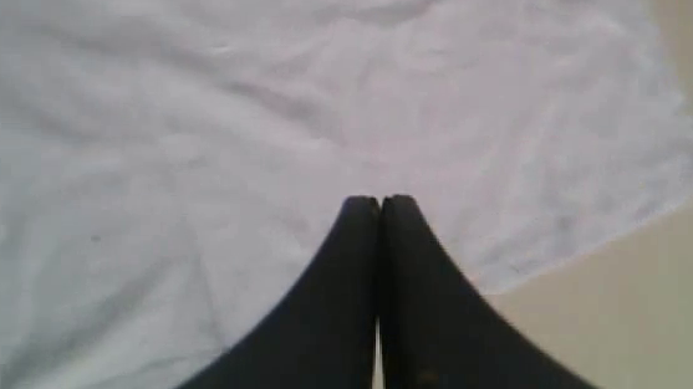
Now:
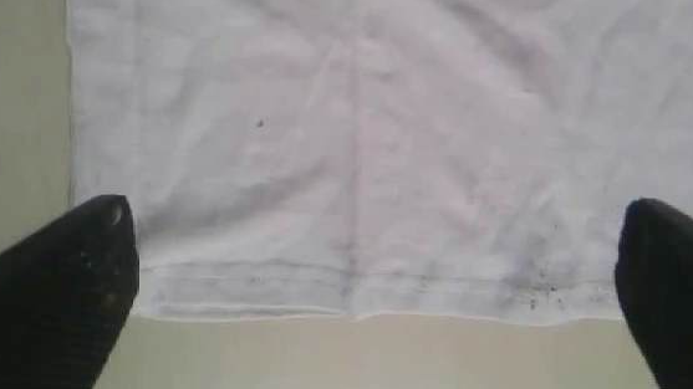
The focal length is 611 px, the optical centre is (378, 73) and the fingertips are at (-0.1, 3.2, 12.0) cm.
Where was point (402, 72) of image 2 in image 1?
[207, 154]
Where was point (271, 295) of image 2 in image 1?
out of view
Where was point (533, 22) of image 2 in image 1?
[300, 84]
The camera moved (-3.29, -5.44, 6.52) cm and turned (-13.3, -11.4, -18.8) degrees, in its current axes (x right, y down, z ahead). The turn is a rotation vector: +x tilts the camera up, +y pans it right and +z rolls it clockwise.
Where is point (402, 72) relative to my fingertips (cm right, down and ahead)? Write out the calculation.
Same point in image 1: (207, 154)
Lens distortion: small
Corrected for the turn = (207, 154) rotated by (13.3, 11.4, 18.8) degrees = (337, -25)
Shift in y = -25 - 72 = -97 px
Pixels from centre = -25 - 73 = -98 px
Depth = (focal length * move down - pixels from centre * move ahead) / shift = (611 * (-5.44) - (-98) * 6.52) / (-97) = (-3323.84 - (-638.96)) / (-97) = -2684.88 / (-97) = 27.7 cm
Right of the camera = (x - centre x) * depth / focal length = (402 - 378) * 27.7 / 611 = 1.1 cm
Down from the camera = (y - centre y) * depth / focal length = (72 - 73) * 27.7 / 611 = 0.0 cm
Offset = (right, down, depth) - fingertips = (1.1, 0.0, 27.7) - (-0.1, 3.2, 12.0) = (1.2, -3.2, 15.7) cm
If I closed now, would that point be between the fingertips? no
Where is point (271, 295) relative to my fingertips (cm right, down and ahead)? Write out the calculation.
Same point in image 1: out of view, so can't triangulate
Depth by eye ~ 29.4 cm
Right of the camera = (x - centre x) * depth / focal length = (271 - 378) * 29.4 / 611 = -5.1 cm
Down from the camera = (y - centre y) * depth / focal length = (295 - 73) * 29.4 / 611 = 10.7 cm
Offset = (right, down, depth) - fingertips = (-5.1, 10.7, 29.4) - (-0.1, 3.2, 12.0) = (-5.0, 7.5, 17.4) cm
If I closed now, would that point be between the fingertips? no
